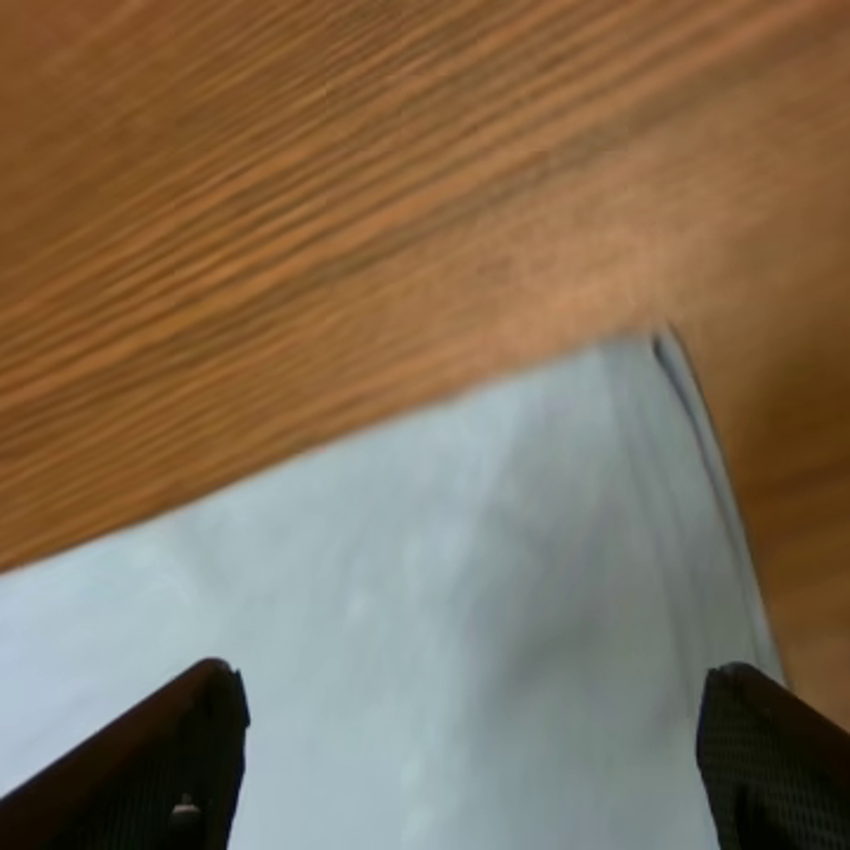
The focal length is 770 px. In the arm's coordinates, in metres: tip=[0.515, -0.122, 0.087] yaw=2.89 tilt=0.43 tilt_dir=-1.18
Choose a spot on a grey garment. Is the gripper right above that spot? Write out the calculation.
Grey garment: pixel (463, 586)
Where the gripper would land: (567, 545)
Offset right in the image ~ -0.025 m
Offset up in the image ~ -0.012 m
Image right, in the arm's axes = (cos(yaw), sin(yaw)) = (cos(2.89), sin(2.89)) = (-0.969, 0.249)
Image up, in the arm's axes = (-sin(yaw), cos(yaw)) = (-0.249, -0.969)
Move = offset right * image right + offset up * image up = -0.025 * (-0.969, 0.249) + (-0.012) * (-0.249, -0.969) = (0.027, 0.005) m
Goal = tip + move = (0.515, -0.122) + (0.027, 0.005) = (0.542, -0.117) m
Length of the move = sqrt(0.027**2 + 0.005**2) = 0.027 m
Lined up (within 0.02 m)? 0.027 >= 0.02, so no
